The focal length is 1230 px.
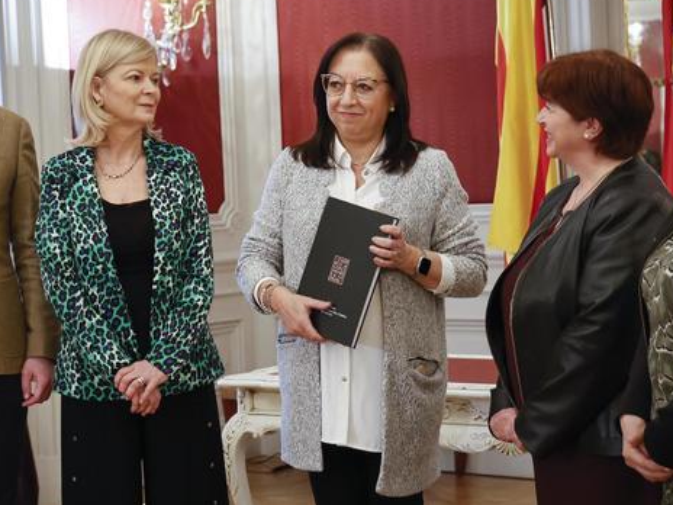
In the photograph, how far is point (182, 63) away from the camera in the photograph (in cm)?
579

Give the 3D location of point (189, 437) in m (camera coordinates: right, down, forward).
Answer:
(-0.32, 0.40, 2.65)

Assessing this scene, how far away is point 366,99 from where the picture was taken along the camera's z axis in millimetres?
2673

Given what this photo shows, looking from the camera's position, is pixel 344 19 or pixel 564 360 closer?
pixel 564 360

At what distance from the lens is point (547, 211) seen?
2.51 metres

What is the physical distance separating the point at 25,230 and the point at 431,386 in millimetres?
1004

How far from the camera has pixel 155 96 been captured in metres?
2.66

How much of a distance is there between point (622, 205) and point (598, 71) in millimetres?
270

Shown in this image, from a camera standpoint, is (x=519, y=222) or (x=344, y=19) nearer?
(x=519, y=222)

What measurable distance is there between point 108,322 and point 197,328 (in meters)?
0.20

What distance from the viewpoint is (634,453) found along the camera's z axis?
6.90 feet

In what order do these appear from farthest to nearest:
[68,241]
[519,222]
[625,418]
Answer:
[519,222] → [68,241] → [625,418]

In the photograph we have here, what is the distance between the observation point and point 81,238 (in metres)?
2.57

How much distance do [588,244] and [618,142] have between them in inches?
8.9

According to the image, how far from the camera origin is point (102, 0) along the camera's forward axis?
17.8 ft

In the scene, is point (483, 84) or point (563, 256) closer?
point (563, 256)

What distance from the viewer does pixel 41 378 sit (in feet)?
9.00

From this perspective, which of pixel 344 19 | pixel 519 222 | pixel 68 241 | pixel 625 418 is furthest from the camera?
pixel 344 19

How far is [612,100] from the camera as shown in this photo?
93.1 inches

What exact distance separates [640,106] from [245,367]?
12.5ft

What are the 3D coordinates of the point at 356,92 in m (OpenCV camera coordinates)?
(0.04, -0.35, 2.67)

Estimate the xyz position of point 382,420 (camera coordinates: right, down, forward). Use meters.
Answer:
(0.10, 0.35, 2.61)

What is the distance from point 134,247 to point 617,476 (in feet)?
3.55
